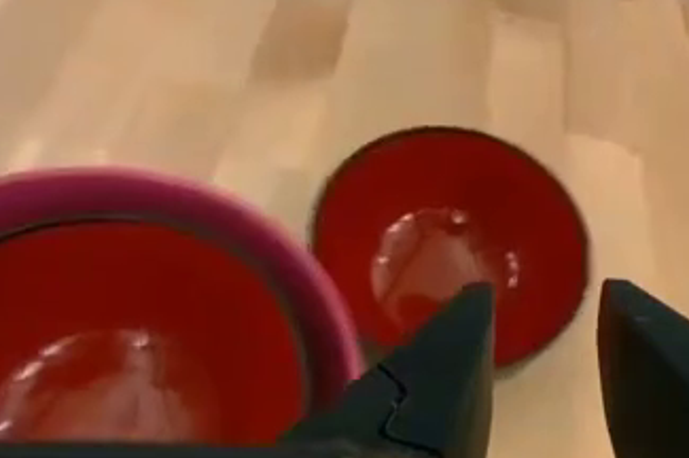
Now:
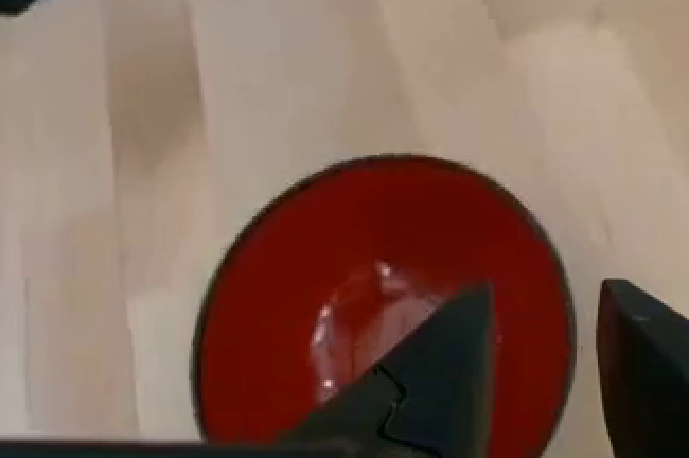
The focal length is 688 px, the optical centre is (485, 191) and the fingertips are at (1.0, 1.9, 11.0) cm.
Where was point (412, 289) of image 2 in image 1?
[468, 236]
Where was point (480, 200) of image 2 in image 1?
[548, 191]
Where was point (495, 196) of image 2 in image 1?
[561, 191]
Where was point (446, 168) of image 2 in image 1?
[527, 160]
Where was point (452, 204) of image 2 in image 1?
[524, 186]
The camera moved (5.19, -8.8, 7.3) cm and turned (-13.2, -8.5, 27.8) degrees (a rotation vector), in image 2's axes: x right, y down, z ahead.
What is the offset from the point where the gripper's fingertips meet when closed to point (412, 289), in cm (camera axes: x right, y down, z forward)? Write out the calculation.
Match in image 1: (468, 236)
Lens distortion: small
Without the rotation = (468, 236) rotated by (13.2, 8.5, -27.8) degrees = (552, 60)
Disparity in y = 60 - 289 = -229 px
Pixels from centre = 60 - 191 = -131 px
Depth = (focal length * move down - pixels from centre * move ahead) / disparity = (688 * (-8.8) - (-131) * 7.3) / (-229) = (-6054.4 - (-956.3)) / (-229) = -5098.1 / (-229) = 22.3 cm
Right of the camera = (x - centre x) * depth / focal length = (412 - 485) * 22.3 / 688 = -2.4 cm
Down from the camera = (y - centre y) * depth / focal length = (289 - 191) * 22.3 / 688 = 3.2 cm
Offset = (right, down, depth) - fingertips = (-2.4, 3.2, 22.3) - (1.0, 1.9, 11.0) = (-3.4, 1.3, 11.3) cm
Between the fingers? no
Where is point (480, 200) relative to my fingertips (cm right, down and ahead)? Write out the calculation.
Match in image 1: (548, 191)
Lens distortion: small
Without the rotation = (548, 191) rotated by (13.2, 8.5, -27.8) degrees = (606, -23)
Disparity in y = -23 - 200 = -223 px
Pixels from centre = -23 - 191 = -214 px
Depth = (focal length * move down - pixels from centre * move ahead) / disparity = (688 * (-8.8) - (-214) * 7.3) / (-223) = (-6054.4 - (-1562.2)) / (-223) = -4492.2 / (-223) = 20.1 cm
Right of the camera = (x - centre x) * depth / focal length = (480 - 485) * 20.1 / 688 = -0.1 cm
Down from the camera = (y - centre y) * depth / focal length = (200 - 191) * 20.1 / 688 = 0.3 cm
Offset = (right, down, depth) - fingertips = (-0.1, 0.3, 20.1) - (1.0, 1.9, 11.0) = (-1.1, -1.6, 9.1) cm
Between the fingers? no
